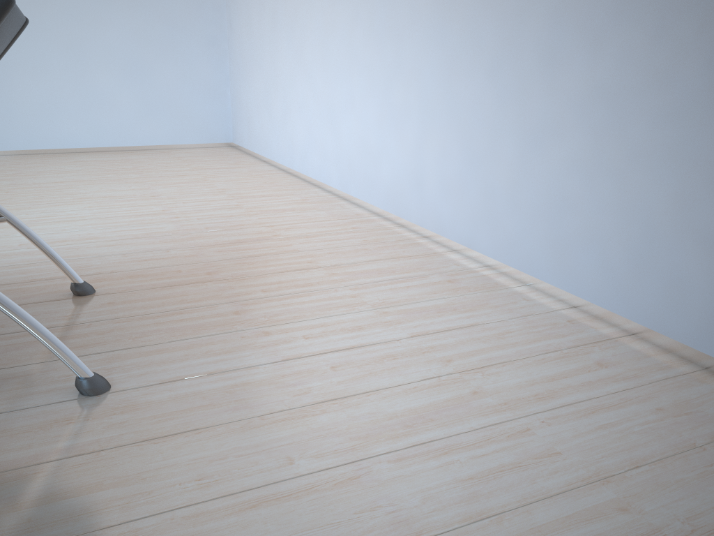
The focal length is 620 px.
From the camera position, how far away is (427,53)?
2.80 meters

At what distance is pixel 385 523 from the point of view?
43.5 inches

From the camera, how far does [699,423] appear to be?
144 centimetres

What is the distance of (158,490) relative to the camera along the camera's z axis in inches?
46.6

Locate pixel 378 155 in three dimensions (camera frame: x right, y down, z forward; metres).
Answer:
(0.12, -0.61, 3.36)

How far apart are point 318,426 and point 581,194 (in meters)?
1.21

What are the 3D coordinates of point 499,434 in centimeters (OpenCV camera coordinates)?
(32, 37, 138)

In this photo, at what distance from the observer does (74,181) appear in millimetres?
4343

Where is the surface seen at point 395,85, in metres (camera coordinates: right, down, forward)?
(0.19, -0.92, 3.11)

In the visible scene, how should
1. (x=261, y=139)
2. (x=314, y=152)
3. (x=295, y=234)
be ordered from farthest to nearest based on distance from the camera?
(x=261, y=139), (x=314, y=152), (x=295, y=234)

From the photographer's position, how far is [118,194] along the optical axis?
3913 millimetres

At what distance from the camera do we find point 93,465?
126 centimetres

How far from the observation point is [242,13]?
17.9ft

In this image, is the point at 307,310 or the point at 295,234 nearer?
the point at 307,310

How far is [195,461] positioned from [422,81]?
2.13 meters

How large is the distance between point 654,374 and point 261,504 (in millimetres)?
1118

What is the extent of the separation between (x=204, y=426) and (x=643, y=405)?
41.3 inches

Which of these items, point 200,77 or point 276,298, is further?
point 200,77

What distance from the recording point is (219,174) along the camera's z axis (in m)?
4.67

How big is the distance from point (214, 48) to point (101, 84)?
3.64 feet

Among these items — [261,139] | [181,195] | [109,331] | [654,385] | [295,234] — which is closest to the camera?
[654,385]

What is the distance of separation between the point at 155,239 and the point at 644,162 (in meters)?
2.11

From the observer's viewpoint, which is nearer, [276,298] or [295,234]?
[276,298]
